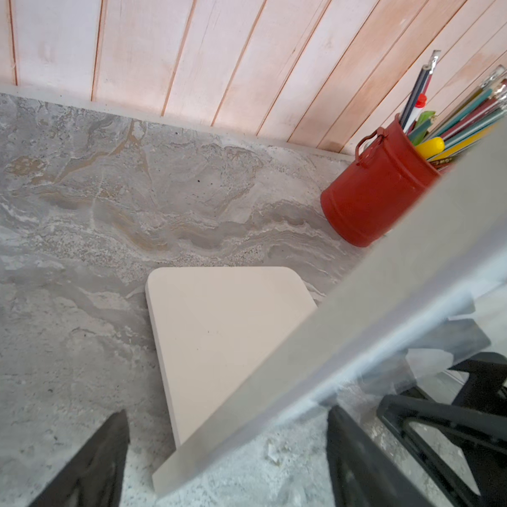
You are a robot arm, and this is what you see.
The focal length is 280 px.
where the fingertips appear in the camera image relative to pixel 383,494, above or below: Above.
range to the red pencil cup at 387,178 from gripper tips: 293 millimeters.
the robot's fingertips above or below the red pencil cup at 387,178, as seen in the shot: Below.
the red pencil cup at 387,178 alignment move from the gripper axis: Right 168 millimeters and up 25 millimeters.
